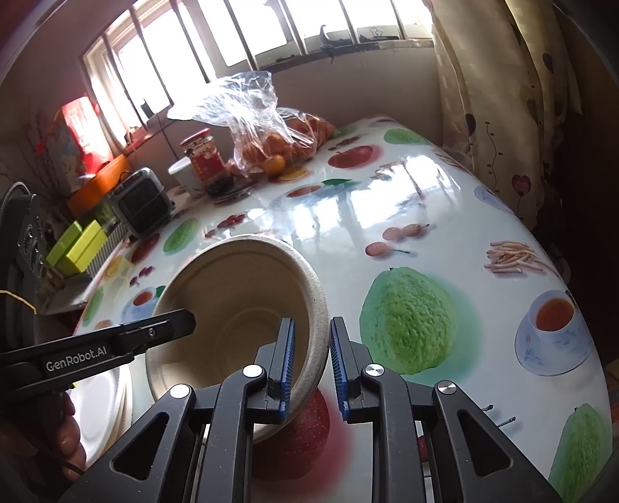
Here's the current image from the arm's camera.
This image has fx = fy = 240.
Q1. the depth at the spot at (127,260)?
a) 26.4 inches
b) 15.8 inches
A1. b) 15.8 inches

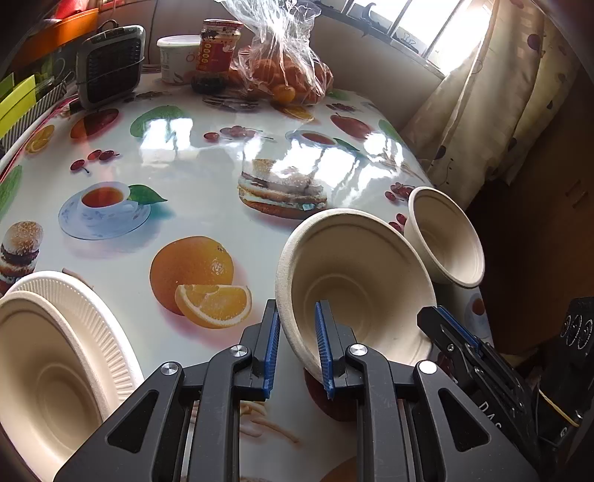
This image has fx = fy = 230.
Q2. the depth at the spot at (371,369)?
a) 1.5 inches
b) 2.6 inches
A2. b) 2.6 inches

